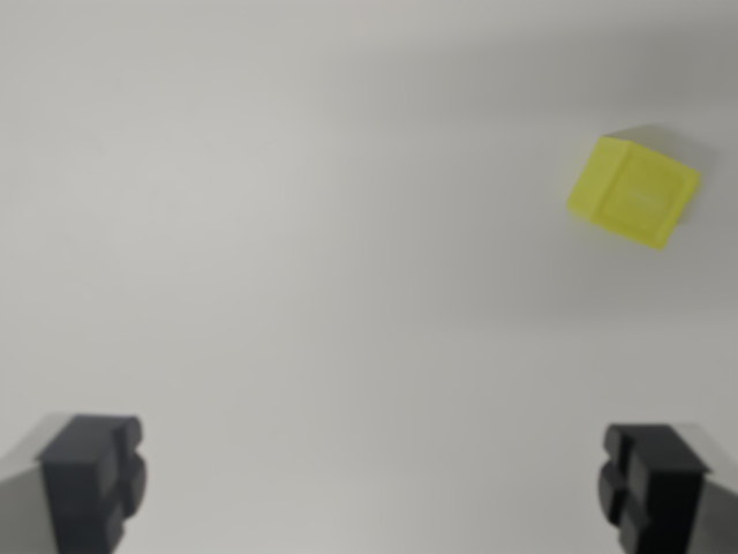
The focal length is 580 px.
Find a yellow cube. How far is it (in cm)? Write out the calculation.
Position in the image: (634, 191)
Endpoints: (585, 168), (682, 214)
Apparent span = sqrt((682 - 585)**2 + (214 - 168)**2) = 107 px
Physical span ~ 6.9 cm
Depth = focal length * physical span / apparent span = 580 * 6.9 / 107 = 37.4 cm
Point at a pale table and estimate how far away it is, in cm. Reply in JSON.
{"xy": [288, 231], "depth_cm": 44.0}
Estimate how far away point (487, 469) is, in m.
0.49
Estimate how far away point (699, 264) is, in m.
0.44
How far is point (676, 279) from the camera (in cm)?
44.2
